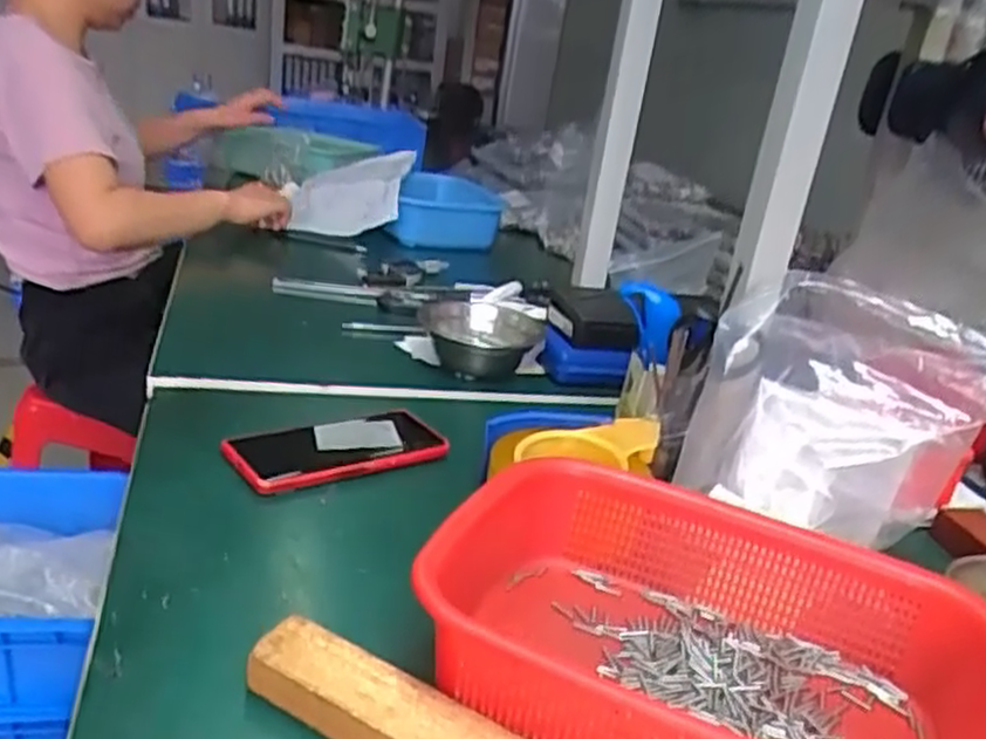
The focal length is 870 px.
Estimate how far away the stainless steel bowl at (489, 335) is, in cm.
88.6
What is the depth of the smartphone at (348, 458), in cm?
68.5
